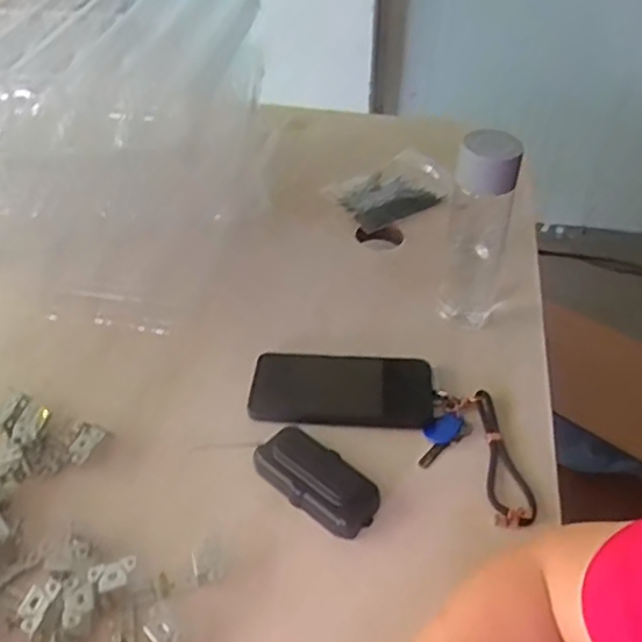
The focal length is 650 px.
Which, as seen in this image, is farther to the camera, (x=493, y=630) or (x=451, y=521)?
(x=451, y=521)

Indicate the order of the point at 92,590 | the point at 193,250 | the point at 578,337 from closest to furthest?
the point at 92,590, the point at 193,250, the point at 578,337

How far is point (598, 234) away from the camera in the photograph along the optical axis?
7.353 ft

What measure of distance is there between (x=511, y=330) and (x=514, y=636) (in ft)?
1.178

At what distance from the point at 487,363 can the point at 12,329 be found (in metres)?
0.449

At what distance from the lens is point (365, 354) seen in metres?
0.640

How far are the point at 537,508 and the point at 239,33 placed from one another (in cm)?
61.2

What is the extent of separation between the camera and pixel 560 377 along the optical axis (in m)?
1.296

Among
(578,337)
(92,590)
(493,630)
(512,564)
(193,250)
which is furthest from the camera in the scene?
(578,337)

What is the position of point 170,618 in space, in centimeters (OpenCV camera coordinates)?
(-9.9, 19.7, 44.3)

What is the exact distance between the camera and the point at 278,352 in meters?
0.642

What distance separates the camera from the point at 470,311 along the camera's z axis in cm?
68.2

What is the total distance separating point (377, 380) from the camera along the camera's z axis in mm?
619

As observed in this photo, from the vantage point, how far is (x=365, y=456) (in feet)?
1.831

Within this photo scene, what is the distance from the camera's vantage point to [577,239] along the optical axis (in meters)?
2.265

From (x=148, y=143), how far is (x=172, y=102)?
5.6cm

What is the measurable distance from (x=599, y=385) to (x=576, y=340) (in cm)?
10.4

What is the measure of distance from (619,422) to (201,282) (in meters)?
1.012

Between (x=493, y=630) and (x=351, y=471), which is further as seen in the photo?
(x=351, y=471)

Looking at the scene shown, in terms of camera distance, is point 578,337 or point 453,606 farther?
point 578,337

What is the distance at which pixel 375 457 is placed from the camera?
559 mm

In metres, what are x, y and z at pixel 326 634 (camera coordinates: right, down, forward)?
(0.004, 0.214, 0.452)

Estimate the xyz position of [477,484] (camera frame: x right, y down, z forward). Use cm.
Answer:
(13.0, 13.6, 54.2)
